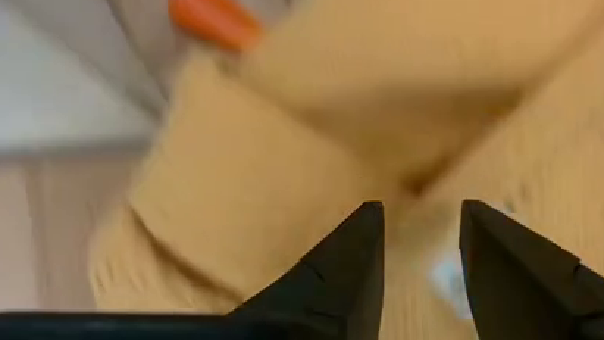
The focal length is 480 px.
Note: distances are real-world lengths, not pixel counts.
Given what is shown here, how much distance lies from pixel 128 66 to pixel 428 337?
166mm

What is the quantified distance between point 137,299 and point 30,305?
0.072 m

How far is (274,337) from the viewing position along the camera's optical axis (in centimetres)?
3.7

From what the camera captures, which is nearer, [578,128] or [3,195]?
[578,128]

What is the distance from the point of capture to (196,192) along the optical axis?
13.6cm

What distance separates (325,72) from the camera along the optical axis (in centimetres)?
13.1

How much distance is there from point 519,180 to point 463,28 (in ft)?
0.138

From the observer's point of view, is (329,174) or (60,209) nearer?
(329,174)

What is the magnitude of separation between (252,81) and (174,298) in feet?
0.215

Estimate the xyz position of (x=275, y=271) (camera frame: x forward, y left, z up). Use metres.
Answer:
(0.134, 0.007, -0.027)

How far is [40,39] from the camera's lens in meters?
0.225

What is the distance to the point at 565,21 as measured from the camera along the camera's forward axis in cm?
11.1

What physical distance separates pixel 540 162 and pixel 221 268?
0.296 feet

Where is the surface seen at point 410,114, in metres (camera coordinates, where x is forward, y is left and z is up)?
(0.130, -0.031, 0.016)

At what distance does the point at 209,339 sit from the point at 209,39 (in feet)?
0.613

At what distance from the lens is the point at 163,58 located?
212mm

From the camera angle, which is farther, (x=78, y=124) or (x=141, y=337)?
(x=78, y=124)

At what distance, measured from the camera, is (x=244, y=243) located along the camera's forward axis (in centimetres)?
13.4

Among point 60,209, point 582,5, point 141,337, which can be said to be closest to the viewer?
point 141,337

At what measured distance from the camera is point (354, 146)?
0.139 metres

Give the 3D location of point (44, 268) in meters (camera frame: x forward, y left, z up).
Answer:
(0.195, 0.096, -0.037)

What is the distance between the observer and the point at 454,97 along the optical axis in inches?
4.91

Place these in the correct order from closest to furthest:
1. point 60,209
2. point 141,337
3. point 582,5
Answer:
point 141,337, point 582,5, point 60,209
